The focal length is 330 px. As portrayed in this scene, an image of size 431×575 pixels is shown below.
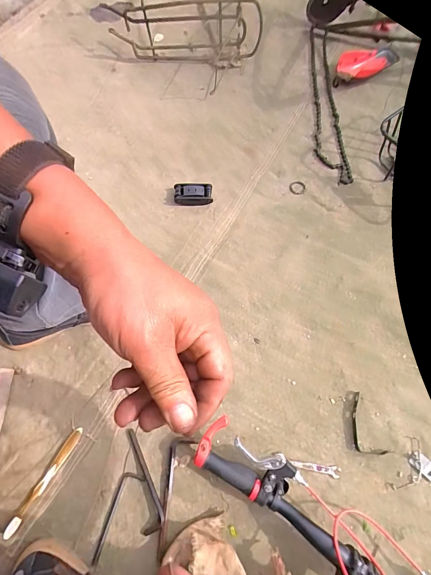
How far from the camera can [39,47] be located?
84.8 centimetres

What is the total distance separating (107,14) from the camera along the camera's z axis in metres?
0.847

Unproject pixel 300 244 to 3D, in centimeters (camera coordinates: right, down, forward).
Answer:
(18.5, -9.4, 70.8)

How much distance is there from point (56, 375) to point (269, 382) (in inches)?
16.02

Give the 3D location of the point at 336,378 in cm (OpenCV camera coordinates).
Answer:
(23.0, 17.4, 62.3)

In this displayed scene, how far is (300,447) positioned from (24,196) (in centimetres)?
57.9

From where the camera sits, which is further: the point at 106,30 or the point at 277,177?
the point at 106,30

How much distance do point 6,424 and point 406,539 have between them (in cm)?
71.5

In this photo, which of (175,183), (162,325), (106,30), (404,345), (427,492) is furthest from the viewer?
(106,30)

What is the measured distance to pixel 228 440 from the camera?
585 millimetres

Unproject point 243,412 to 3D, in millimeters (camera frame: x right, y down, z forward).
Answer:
(53, 231, 602)

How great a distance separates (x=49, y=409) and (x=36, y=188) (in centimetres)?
53.1

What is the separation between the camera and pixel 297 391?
2.018 feet

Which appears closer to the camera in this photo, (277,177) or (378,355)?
(378,355)

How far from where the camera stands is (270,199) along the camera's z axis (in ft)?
2.442

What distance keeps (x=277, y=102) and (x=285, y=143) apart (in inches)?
4.85

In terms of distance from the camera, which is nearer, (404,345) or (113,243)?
(113,243)

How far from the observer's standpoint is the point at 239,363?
631 mm

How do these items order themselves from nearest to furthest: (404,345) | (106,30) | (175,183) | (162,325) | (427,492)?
1. (162,325)
2. (427,492)
3. (404,345)
4. (175,183)
5. (106,30)

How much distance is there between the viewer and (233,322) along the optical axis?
659mm

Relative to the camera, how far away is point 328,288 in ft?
2.220

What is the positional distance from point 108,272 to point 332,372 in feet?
1.801

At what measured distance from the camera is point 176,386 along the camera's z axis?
0.200 metres
